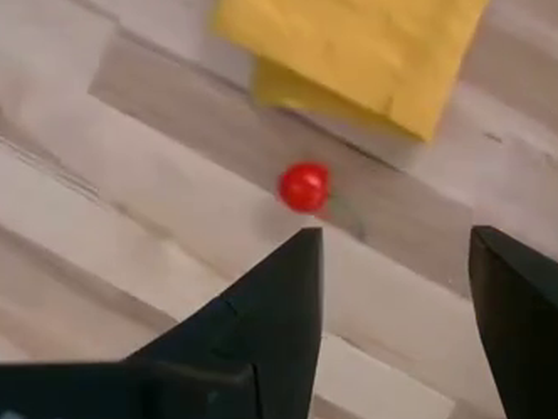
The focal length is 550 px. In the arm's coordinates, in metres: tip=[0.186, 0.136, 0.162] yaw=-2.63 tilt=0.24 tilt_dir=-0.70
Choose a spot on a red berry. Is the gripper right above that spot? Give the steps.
Red berry: pixel (305, 179)
Spot straight below the gripper: (402, 143)
Error right in the image ≈ -0.049 m
Error up in the image ≈ -0.015 m
Image right, in the arm's axes = (cos(yaw), sin(yaw)) = (cos(-2.63), sin(-2.63)) = (-0.872, -0.490)
Image up, in the arm's axes = (-sin(yaw), cos(yaw)) = (0.490, -0.872)
Move = error right × image right + error up × image up = -0.049 × (-0.872, -0.490) + (-0.015) × (0.490, -0.872) = (0.035, 0.037) m
New position = tip + move = (0.186, 0.136) + (0.035, 0.037) = (0.221, 0.173) m
Length of the move = √(0.035² + 0.037²) = 0.051 m
Lined up (within 0.02 m)? 0.051 ≥ 0.02, so no
